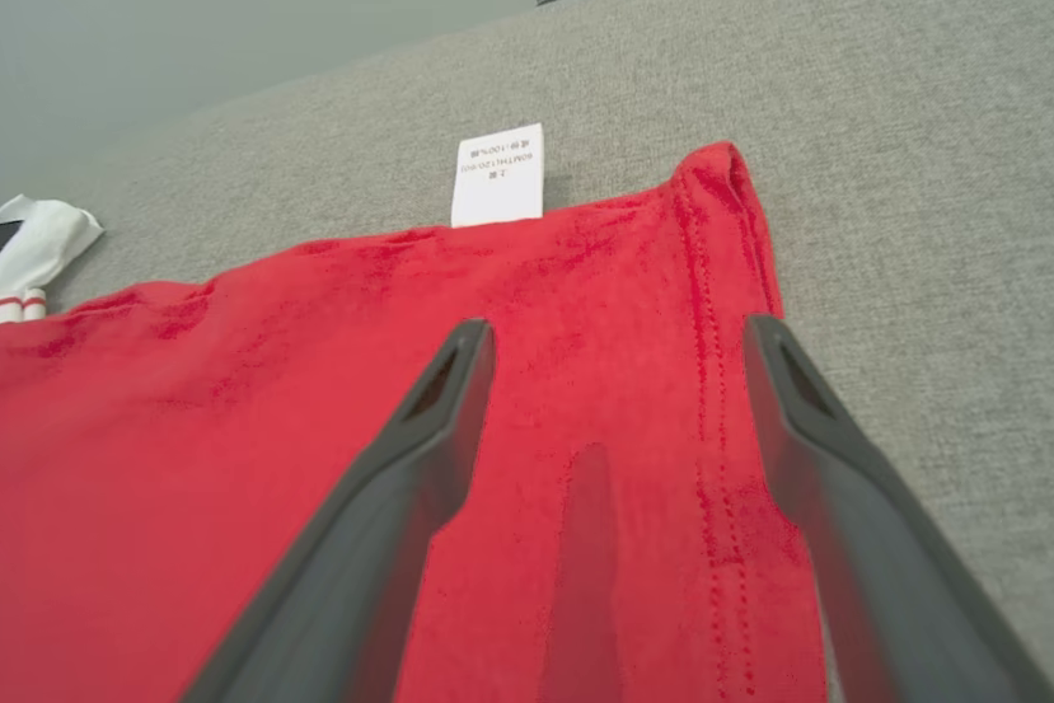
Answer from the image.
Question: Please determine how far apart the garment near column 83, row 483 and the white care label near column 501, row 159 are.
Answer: 5.9 inches

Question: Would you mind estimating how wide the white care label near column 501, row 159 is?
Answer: 1.0 inches

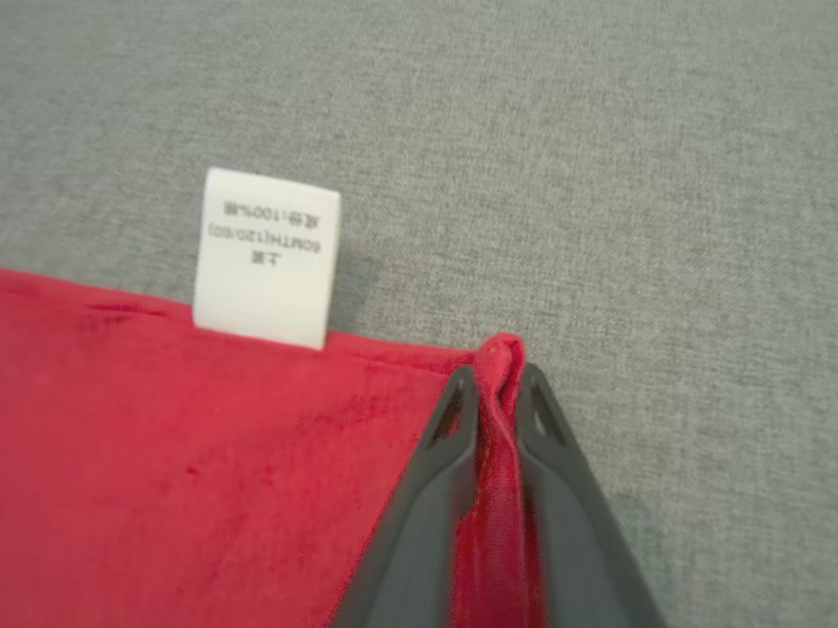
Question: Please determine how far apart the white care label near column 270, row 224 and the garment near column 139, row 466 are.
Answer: 2.1 inches

